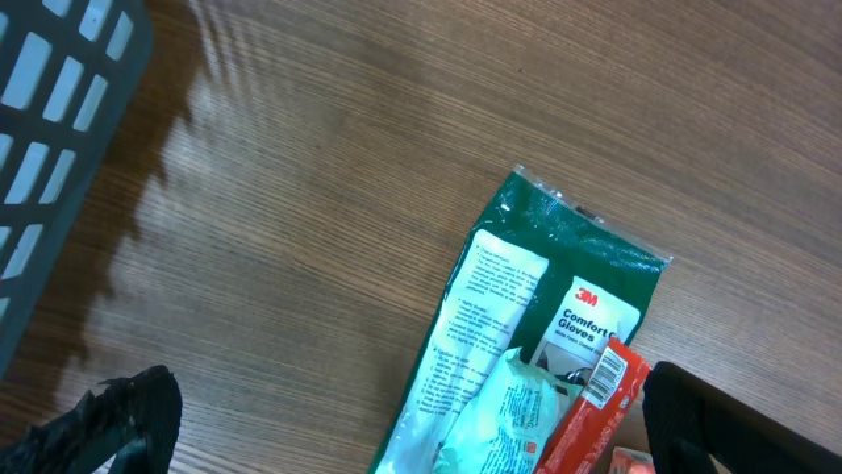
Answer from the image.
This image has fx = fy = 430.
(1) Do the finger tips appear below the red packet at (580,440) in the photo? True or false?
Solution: False.
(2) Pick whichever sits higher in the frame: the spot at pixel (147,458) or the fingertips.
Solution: The fingertips.
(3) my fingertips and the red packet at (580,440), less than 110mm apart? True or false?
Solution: False.
